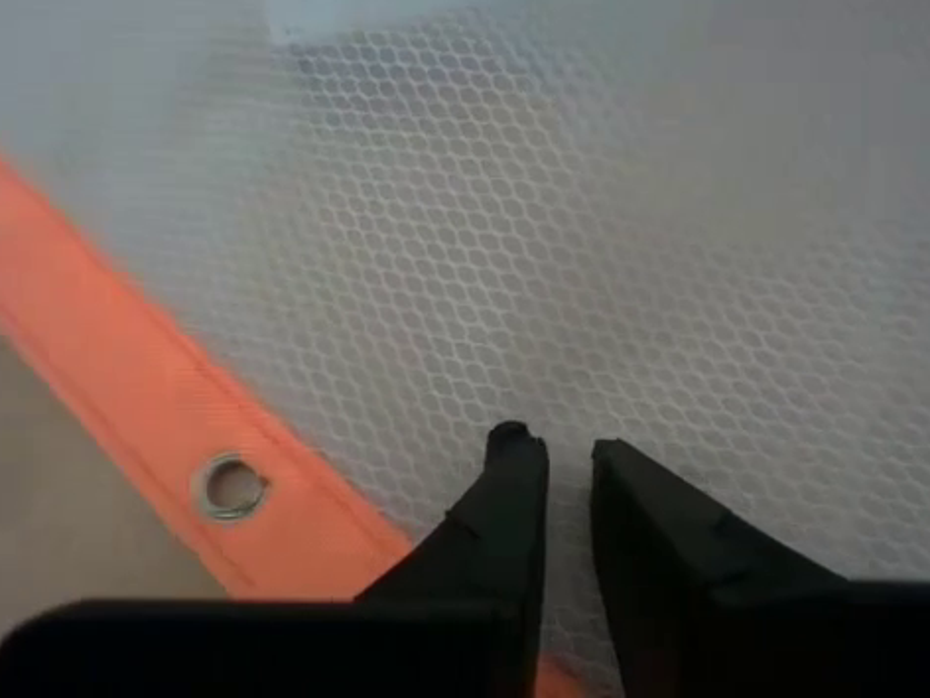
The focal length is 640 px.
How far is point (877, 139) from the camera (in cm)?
12.9
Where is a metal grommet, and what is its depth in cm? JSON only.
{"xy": [229, 488], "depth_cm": 11.4}
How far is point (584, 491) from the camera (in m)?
0.106
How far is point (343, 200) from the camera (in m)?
0.134
